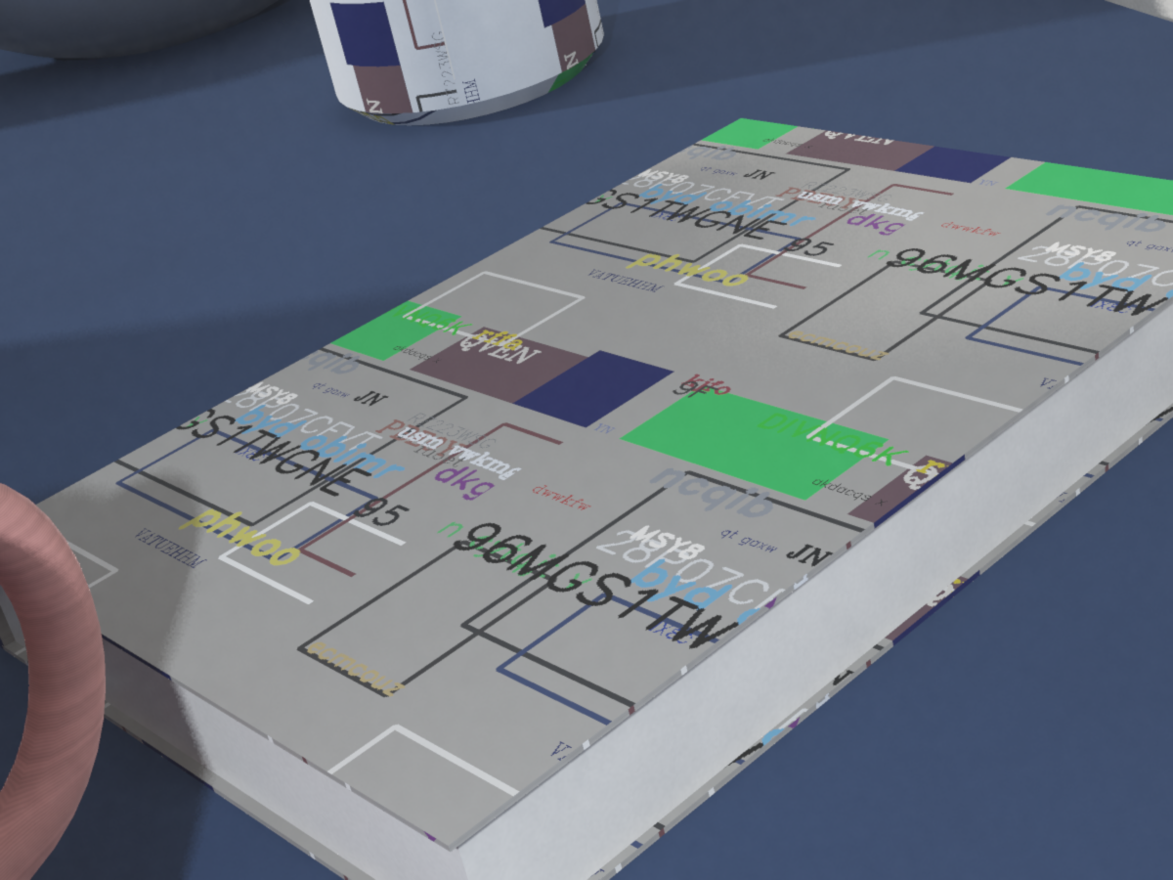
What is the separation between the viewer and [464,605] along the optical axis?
268mm

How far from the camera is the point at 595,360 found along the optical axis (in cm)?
32.9

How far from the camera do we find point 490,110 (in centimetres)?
52.8

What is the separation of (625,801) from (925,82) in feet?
0.93

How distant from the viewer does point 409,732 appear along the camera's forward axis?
0.24 metres

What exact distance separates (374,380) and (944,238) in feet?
0.35

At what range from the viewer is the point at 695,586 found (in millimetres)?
260

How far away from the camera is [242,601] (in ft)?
0.93

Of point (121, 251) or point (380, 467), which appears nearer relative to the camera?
point (380, 467)

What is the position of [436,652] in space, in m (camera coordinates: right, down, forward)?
(-0.021, 0.029, 0.259)

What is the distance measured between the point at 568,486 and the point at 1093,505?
0.08 m

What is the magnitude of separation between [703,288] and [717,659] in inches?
4.34

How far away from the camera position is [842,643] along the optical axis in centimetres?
26.9

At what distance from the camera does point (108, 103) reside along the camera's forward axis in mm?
623

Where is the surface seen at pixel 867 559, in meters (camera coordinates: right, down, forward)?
(0.040, 0.017, 0.269)

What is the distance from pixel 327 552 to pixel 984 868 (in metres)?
0.11

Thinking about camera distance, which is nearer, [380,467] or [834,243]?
[380,467]

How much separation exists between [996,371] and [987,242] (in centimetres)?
4.9

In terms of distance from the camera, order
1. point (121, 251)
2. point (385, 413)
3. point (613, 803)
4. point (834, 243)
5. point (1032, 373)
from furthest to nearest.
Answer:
point (121, 251)
point (834, 243)
point (385, 413)
point (1032, 373)
point (613, 803)

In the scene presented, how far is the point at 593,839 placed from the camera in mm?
243

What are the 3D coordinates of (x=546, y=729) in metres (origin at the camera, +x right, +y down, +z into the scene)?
(-0.005, 0.037, 0.239)

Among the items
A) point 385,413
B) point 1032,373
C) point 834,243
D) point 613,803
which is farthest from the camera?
point 834,243

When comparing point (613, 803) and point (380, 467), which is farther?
point (380, 467)
